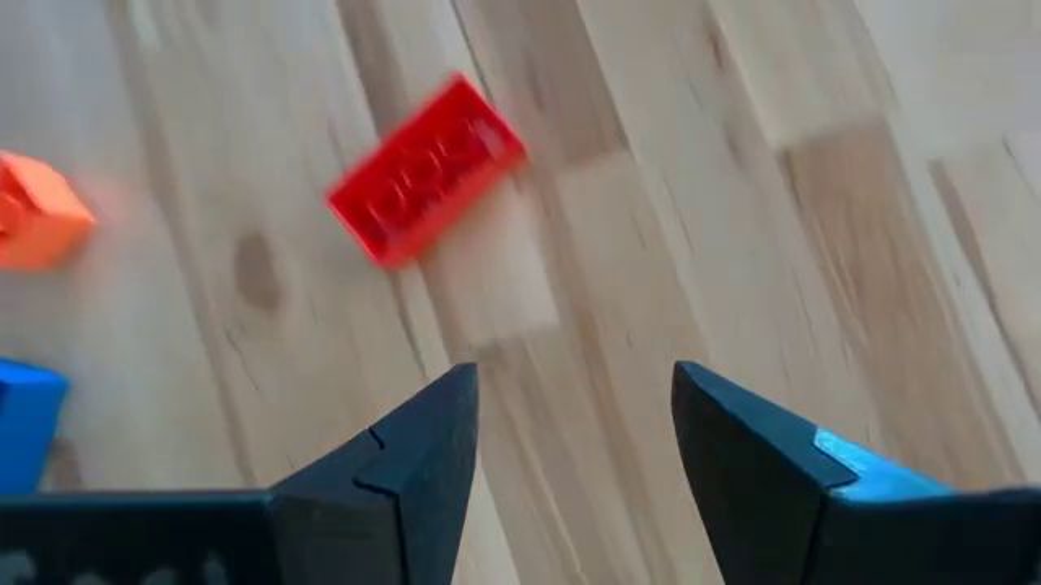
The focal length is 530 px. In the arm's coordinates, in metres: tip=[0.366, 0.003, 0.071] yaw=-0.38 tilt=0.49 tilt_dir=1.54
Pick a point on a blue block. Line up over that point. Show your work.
Blue block: pixel (34, 387)
Going straight down, the gripper lands at: (602, 369)
Offset right in the picture ≈ -0.216 m
Offset up in the picture ≈ -0.009 m
Picture right, in the arm's axes = (cos(yaw), sin(yaw)) = (cos(-0.38), sin(-0.38)) = (0.929, -0.371)
Picture up, in the arm's axes = (-sin(yaw), cos(yaw)) = (0.371, 0.929)
Move = offset right · picture right + offset up · picture up = -0.216 · (0.929, -0.371) + (-0.009) · (0.371, 0.929) = (-0.204, 0.072) m
Target = tip + move = (0.366, 0.003) + (-0.204, 0.072) = (0.162, 0.075) m
Length of the move = √((-0.204)² + 0.072²) = 0.216 m
Lined up already (within 0.02 m)? 0.216 ≥ 0.02, so no
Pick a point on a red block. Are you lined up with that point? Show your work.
Red block: pixel (452, 151)
Going straight down, the gripper lands at: (602, 369)
Offset right in the picture ≈ -0.047 m
Offset up in the picture ≈ 0.073 m
Picture right, in the arm's axes = (cos(yaw), sin(yaw)) = (cos(-0.38), sin(-0.38)) = (0.929, -0.371)
Picture up, in the arm's axes = (-sin(yaw), cos(yaw)) = (0.371, 0.929)
Move = offset right · picture right + offset up · picture up = -0.047 · (0.929, -0.371) + 0.073 · (0.371, 0.929) = (-0.017, 0.085) m
Target = tip + move = (0.366, 0.003) + (-0.017, 0.085) = (0.349, 0.088) m
Length of the move = √((-0.017)² + 0.085²) = 0.087 m
Lined up (within 0.02 m)? 0.087 ≥ 0.02, so no
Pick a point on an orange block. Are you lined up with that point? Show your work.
Orange block: pixel (44, 216)
Going straight down, the gripper lands at: (602, 369)
Offset right in the picture ≈ -0.209 m
Offset up in the picture ≈ 0.057 m
Picture right, in the arm's axes = (cos(yaw), sin(yaw)) = (cos(-0.38), sin(-0.38)) = (0.929, -0.371)
Picture up, in the arm's axes = (-sin(yaw), cos(yaw)) = (0.371, 0.929)
Move = offset right · picture right + offset up · picture up = -0.209 · (0.929, -0.371) + 0.057 · (0.371, 0.929) = (-0.173, 0.130) m
Target = tip + move = (0.366, 0.003) + (-0.173, 0.130) = (0.193, 0.133) m
Length of the move = √((-0.173)² + 0.130²) = 0.216 m
Lined up (within 0.02 m)? 0.216 ≥ 0.02, so no
